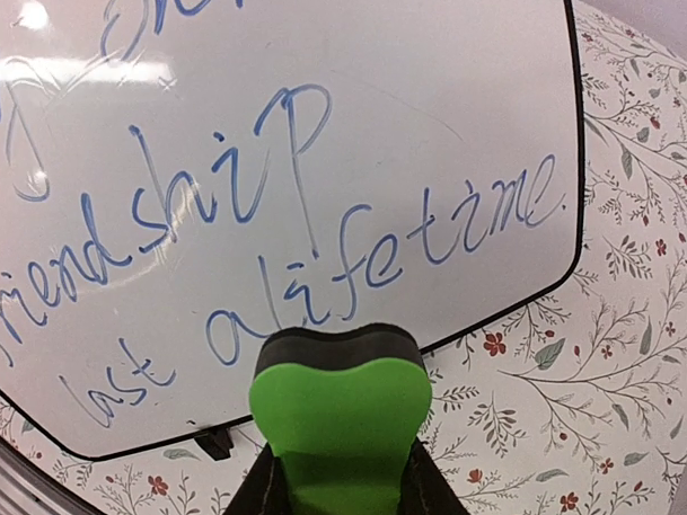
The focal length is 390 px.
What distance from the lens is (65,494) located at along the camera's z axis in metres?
0.242

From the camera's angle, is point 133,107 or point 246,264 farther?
point 246,264

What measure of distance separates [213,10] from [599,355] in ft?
1.146

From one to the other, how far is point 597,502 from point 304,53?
1.285 ft

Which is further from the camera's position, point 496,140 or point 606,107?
point 606,107

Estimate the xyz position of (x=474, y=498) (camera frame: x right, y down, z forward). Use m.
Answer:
(0.101, 0.186, 0.245)

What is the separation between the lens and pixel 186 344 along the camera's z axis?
0.197 meters

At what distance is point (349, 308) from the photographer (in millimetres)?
211

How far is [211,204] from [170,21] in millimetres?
80

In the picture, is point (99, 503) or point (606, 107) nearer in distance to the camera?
point (99, 503)

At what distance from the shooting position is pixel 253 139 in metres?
0.152

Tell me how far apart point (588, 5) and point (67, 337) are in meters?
0.634

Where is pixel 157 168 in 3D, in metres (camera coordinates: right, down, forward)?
(-0.079, -0.038, 0.147)

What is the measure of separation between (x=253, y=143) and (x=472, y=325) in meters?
0.181

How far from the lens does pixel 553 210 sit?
0.214 metres

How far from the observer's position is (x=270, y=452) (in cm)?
7.7

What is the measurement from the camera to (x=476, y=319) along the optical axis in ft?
0.802

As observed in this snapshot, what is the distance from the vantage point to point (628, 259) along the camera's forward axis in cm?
28.3

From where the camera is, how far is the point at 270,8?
125mm

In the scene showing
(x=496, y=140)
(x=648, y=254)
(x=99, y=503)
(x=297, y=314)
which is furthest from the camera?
(x=648, y=254)

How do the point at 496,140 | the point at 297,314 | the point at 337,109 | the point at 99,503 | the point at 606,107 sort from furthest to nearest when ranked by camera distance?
the point at 606,107
the point at 99,503
the point at 297,314
the point at 496,140
the point at 337,109

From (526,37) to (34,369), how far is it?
336mm

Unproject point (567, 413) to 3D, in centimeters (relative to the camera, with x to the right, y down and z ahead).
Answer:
(18.1, 12.6, 25.7)
